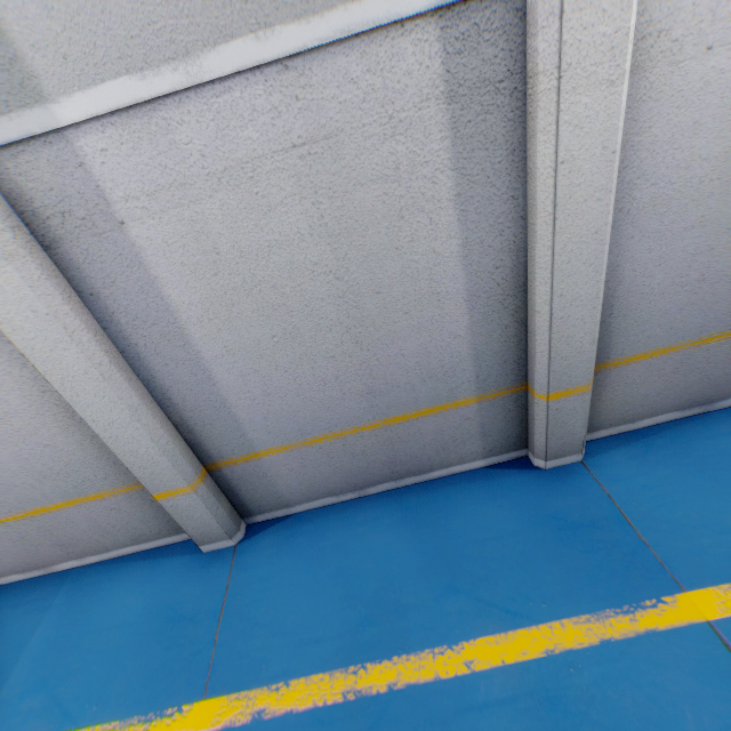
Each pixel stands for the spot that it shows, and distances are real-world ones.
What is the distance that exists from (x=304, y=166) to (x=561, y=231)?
73.4 inches

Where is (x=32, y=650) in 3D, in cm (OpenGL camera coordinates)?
(-345, -295, -379)

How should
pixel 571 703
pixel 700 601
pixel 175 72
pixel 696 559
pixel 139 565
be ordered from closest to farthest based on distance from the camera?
pixel 175 72 → pixel 571 703 → pixel 700 601 → pixel 696 559 → pixel 139 565

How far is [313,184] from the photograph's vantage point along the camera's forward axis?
2.52 meters

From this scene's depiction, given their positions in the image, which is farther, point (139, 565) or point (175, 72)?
point (139, 565)

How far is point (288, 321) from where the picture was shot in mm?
3047

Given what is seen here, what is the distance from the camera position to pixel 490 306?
3156mm

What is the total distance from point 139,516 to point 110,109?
3.93 meters

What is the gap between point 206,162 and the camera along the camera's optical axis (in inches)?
94.1

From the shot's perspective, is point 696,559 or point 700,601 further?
point 696,559

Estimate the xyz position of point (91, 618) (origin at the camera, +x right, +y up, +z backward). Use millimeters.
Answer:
(-2931, -2711, -3916)

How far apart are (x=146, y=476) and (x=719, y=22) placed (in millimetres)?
5491

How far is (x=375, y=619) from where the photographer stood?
10.6 ft

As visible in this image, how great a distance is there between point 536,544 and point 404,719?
5.79 feet

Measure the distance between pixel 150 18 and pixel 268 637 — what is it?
4.59 meters

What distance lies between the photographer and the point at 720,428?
392 cm

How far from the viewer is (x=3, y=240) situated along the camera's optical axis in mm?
2346

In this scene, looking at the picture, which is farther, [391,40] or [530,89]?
[530,89]

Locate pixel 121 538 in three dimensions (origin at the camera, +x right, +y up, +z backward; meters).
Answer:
(-2.88, -2.05, -4.32)

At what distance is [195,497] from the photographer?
3732 mm

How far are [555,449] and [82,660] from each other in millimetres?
5191

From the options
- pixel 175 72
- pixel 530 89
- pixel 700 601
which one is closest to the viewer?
pixel 175 72

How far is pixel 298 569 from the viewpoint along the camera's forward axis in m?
3.79
